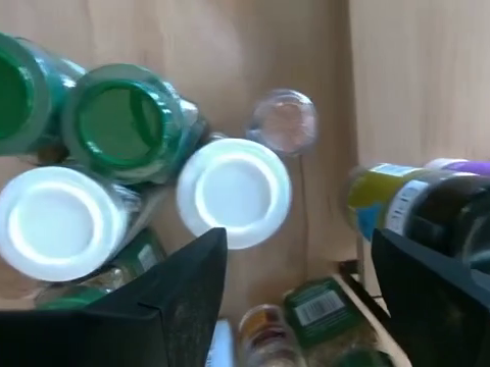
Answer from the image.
The green-capped jar at (134, 127) less wide than 2 cm?
Options: Yes | No
No
Please report the distance between the lens and the green-capped jar at (134, 127).
Options: 6.5 cm | 3.5 cm | 12.3 cm
12.3 cm
